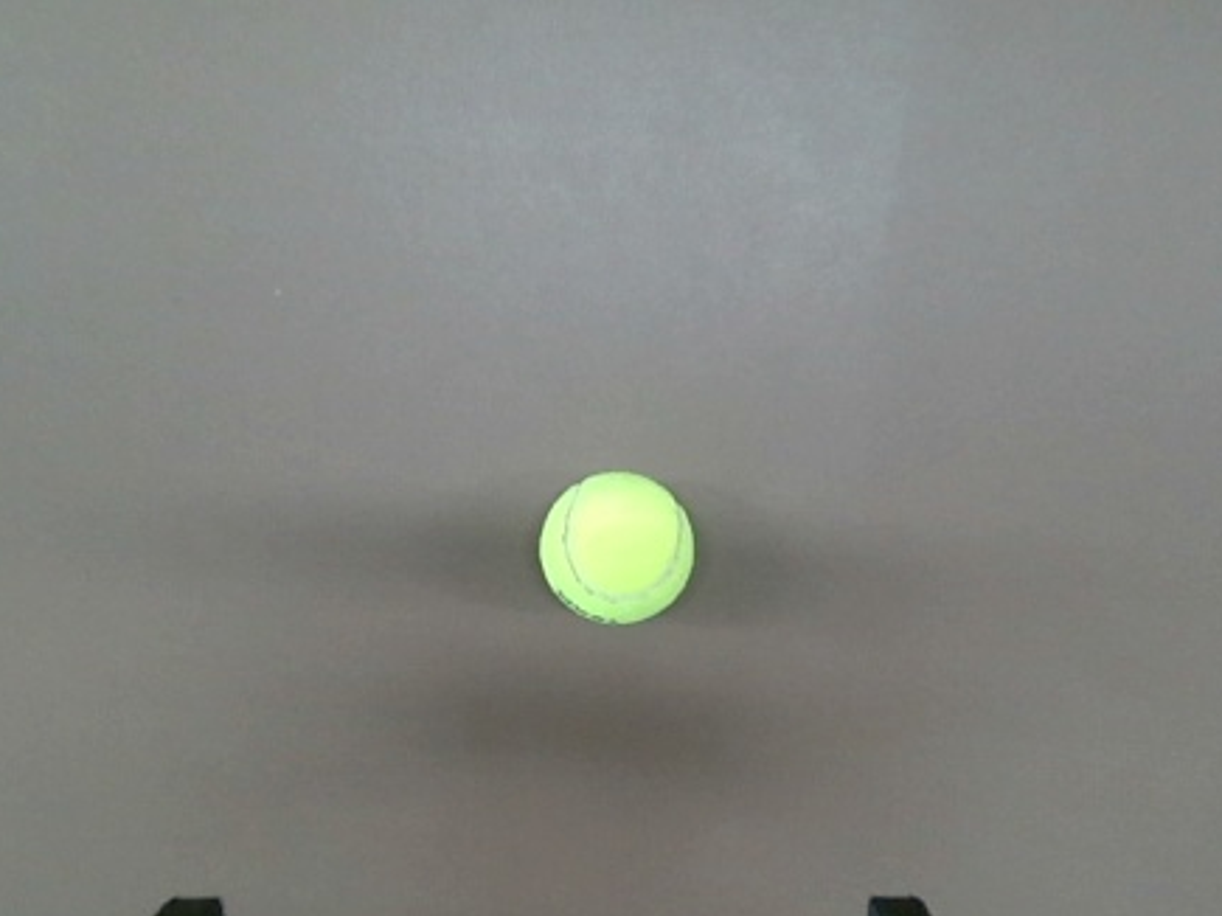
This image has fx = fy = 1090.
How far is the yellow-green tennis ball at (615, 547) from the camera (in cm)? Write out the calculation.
Physical size ≈ 6.5 cm
Endpoints: (540, 547), (692, 547)
Size in pixels = 692 − 540 = 152 px
Depth = focal length × physical size / size in pixels = 1090 × 6.5 / 152 = 46.6 cm
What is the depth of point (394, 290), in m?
0.491
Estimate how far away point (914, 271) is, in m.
0.486
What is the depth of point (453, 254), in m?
0.488
